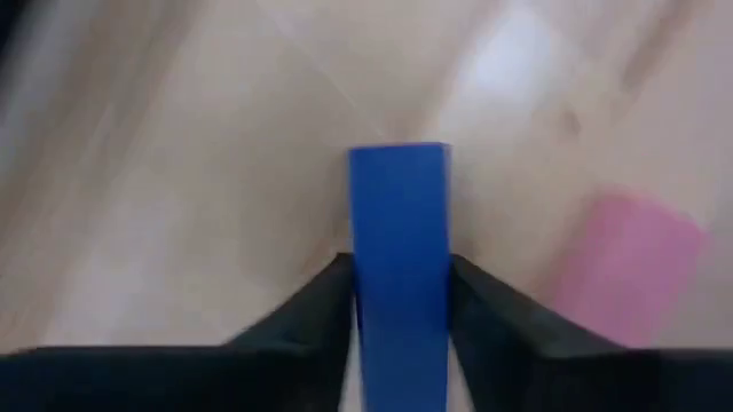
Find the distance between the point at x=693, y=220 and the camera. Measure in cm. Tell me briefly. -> It's 10.4 cm away.
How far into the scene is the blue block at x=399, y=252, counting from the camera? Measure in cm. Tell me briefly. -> The depth is 8.8 cm.
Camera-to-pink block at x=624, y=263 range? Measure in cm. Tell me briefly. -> 10.6 cm or so.
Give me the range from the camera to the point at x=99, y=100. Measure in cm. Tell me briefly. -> About 8.6 cm from the camera.
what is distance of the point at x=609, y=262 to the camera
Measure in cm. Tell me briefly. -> Maybe 10.6 cm.
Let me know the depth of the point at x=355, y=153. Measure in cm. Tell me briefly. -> Depth: 8.5 cm.
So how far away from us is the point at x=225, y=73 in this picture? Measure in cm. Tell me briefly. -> 8.7 cm or so.
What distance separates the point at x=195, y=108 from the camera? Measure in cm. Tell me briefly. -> Close to 8.8 cm.
